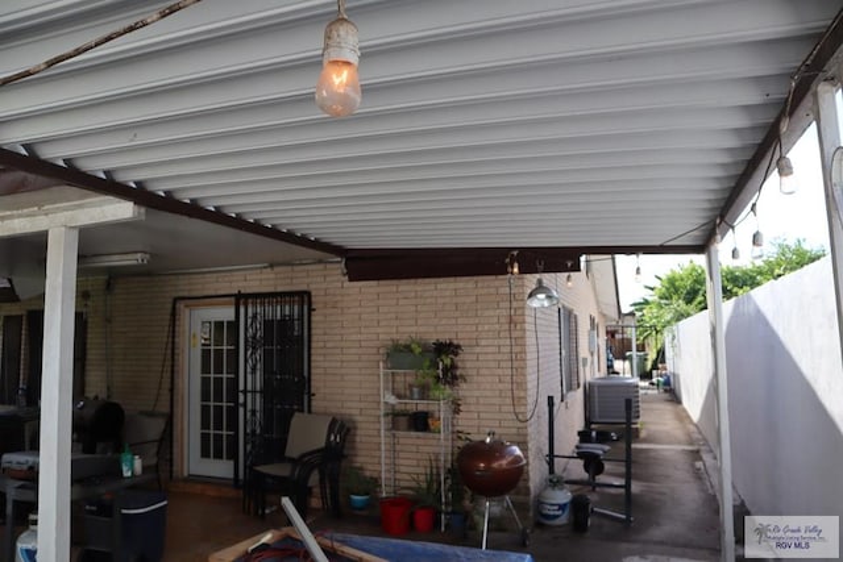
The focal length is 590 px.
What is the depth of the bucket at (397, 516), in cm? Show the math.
Edges: (395, 496), (395, 535)
True size ≈ 36.2 cm
Size in the image = 535 − 496 = 39 px
Distance = focal length × true size / size in the image = 590 × 36.2 / 39 = 547.6 cm
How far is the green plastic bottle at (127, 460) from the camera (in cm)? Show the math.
Edges: (126, 446), (126, 477)
True size ≈ 27.5 cm
Size in the image = 477 − 446 = 31 px
Distance = focal length × true size / size in the image = 590 × 27.5 / 31 = 523.4 cm
